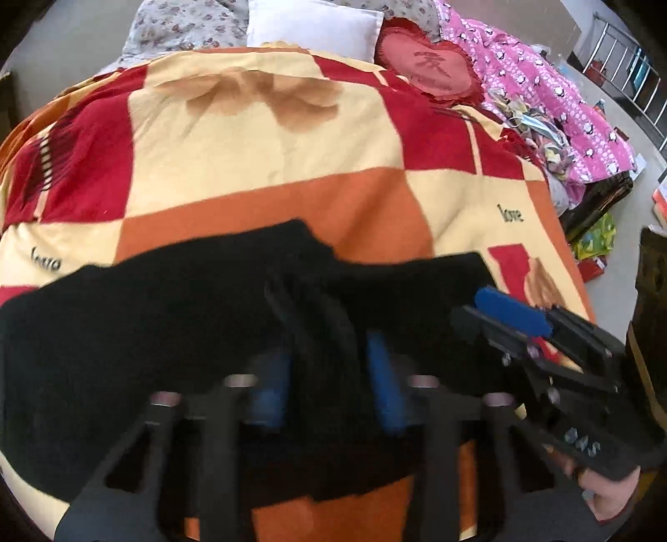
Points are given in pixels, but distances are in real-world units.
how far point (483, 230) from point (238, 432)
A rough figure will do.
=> They're about 286 millimetres apart.
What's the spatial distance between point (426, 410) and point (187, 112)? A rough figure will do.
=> Looks like 261 millimetres.
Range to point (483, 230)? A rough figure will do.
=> That's 246 millimetres.
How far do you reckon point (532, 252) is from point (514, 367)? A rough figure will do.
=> The distance is about 258 millimetres.
